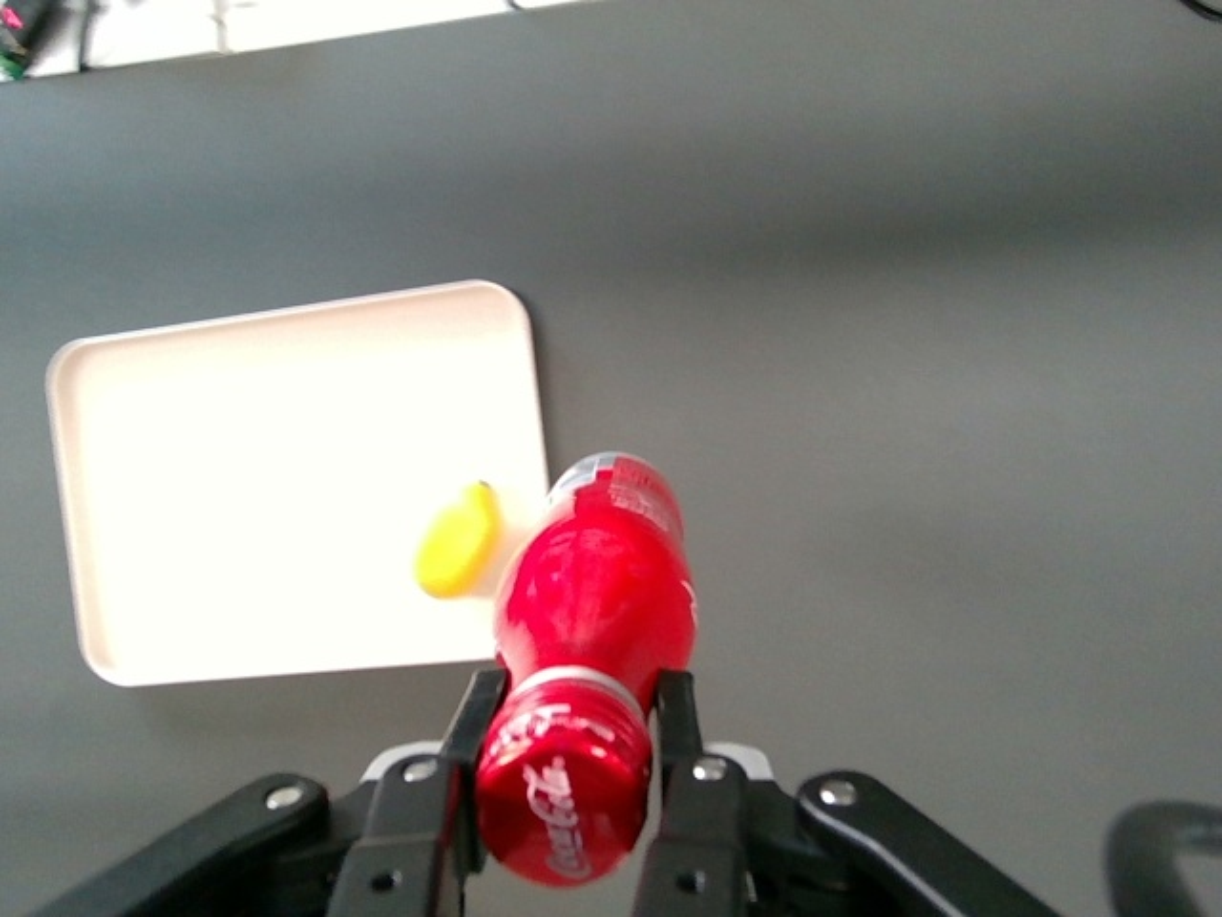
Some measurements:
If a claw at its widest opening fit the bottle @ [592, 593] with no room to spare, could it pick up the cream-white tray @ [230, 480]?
no

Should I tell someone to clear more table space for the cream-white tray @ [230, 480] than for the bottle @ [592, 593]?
yes

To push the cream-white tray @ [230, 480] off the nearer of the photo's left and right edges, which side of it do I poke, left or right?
right

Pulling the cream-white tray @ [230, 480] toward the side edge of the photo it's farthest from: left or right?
right

